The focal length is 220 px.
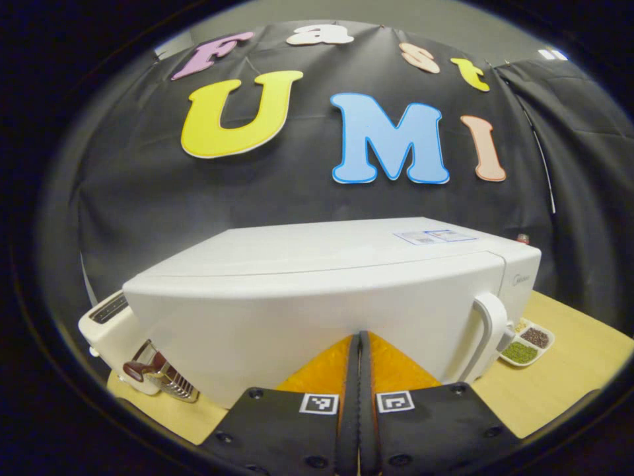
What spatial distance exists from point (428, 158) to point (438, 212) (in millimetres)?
188

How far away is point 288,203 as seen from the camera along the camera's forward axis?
1.697ft

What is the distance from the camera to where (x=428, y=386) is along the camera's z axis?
6.6 cm

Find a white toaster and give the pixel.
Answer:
(110, 324)

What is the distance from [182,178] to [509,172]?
1.127m

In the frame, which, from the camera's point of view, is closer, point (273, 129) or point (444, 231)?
point (444, 231)

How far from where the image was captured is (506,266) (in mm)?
136

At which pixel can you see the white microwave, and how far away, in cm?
(325,291), 12.9 cm

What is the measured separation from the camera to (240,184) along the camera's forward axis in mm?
496

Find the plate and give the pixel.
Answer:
(528, 340)

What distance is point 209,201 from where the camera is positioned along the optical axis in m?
0.489

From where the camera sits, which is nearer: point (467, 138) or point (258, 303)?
point (258, 303)

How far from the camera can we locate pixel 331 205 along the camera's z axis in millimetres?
527

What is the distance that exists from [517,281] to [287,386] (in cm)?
23.7

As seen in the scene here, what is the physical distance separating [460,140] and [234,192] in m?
0.732

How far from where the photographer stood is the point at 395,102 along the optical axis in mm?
499

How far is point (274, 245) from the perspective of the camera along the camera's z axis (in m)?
0.247

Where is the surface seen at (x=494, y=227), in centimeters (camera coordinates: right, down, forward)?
(62.5, -5.0, 55.5)

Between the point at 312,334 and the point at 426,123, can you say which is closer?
the point at 312,334

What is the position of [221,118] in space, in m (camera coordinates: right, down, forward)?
(-0.285, -0.374, 0.458)

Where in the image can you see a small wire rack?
(160, 373)
